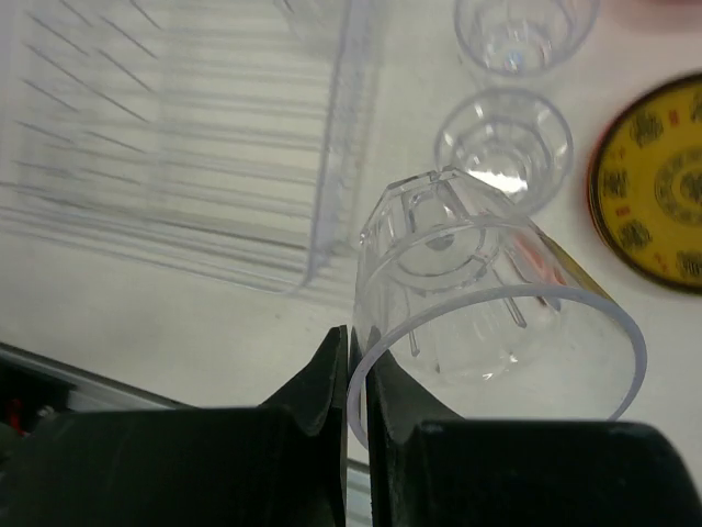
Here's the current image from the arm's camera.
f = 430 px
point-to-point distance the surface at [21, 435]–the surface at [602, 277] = 63.2 centimetres
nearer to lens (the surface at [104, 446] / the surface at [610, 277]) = The surface at [104, 446]
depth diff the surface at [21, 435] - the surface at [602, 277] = 16.1 centimetres
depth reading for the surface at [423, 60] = 36.0 centimetres
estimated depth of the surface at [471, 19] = 34.8 centimetres
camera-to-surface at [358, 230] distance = 38.4 centimetres
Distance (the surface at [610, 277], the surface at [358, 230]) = 20.7 centimetres
